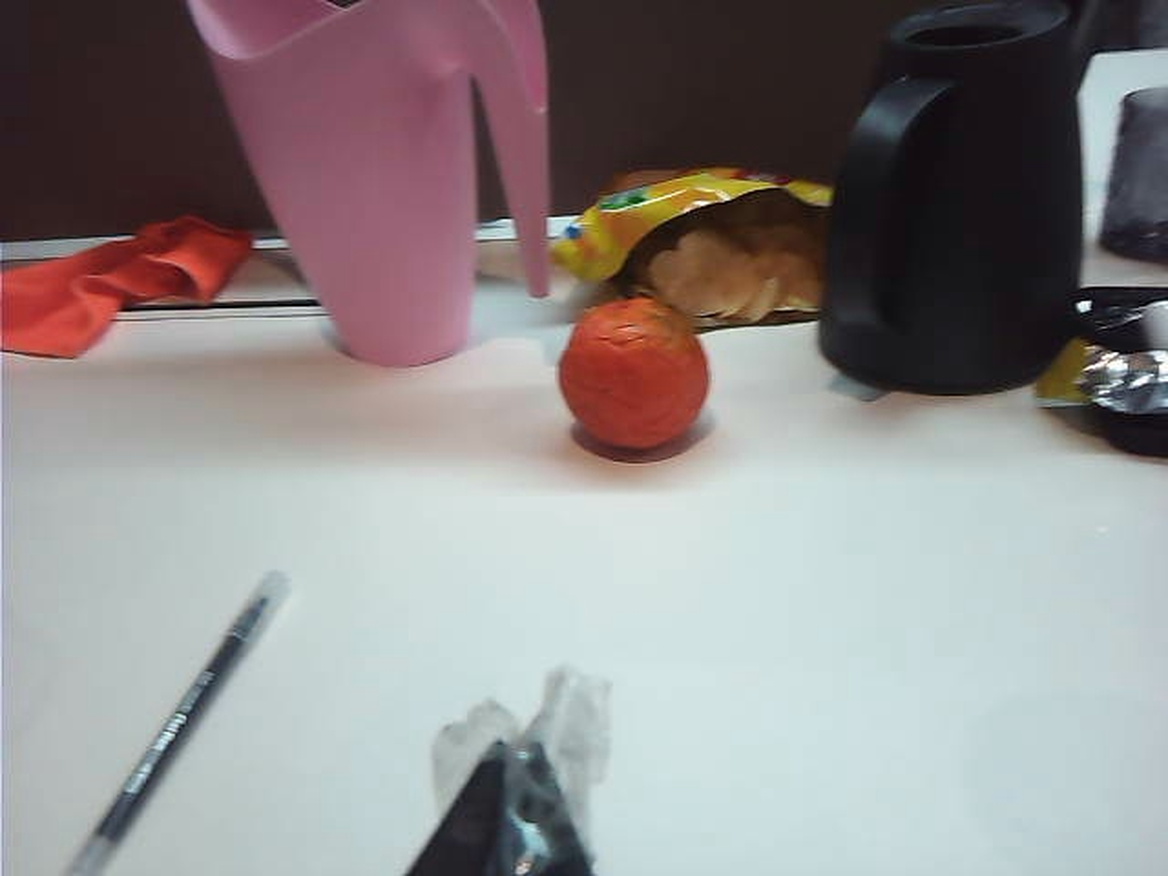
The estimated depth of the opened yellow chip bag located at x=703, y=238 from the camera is 21.4 in.
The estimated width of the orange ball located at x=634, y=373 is 2.8 in.
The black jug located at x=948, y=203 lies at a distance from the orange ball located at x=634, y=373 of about 6.5 in.
